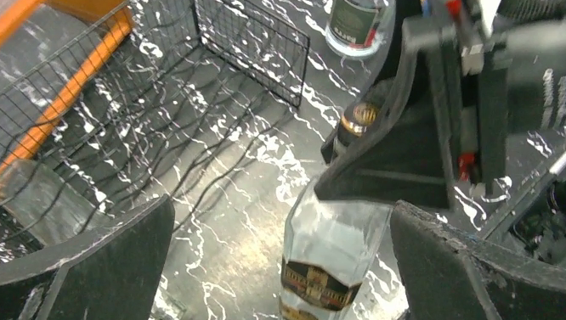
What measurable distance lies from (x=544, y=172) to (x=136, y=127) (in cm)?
59.3

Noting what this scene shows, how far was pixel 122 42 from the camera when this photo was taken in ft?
1.904

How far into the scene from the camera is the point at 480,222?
49.1cm

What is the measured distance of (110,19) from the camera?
22.50 inches

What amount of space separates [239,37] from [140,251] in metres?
0.537

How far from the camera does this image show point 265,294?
434 millimetres

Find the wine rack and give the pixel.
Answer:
(250, 35)

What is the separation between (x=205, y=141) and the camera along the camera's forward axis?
1.692ft

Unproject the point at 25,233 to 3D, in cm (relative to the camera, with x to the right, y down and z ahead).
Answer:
(-31.0, 8.9, 44.0)

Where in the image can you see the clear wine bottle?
[326,267]

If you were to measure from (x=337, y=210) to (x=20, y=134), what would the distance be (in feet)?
1.526

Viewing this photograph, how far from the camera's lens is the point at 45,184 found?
16.14 inches

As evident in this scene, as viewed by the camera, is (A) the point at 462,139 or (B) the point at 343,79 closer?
(A) the point at 462,139

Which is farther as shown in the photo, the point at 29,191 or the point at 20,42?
the point at 20,42

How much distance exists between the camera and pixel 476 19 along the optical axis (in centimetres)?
13.7

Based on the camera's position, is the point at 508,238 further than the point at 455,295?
Yes

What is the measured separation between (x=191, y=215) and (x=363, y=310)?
0.240 m

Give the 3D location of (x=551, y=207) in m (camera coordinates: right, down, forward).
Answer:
(0.370, 0.066, 0.498)

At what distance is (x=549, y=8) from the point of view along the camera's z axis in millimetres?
153
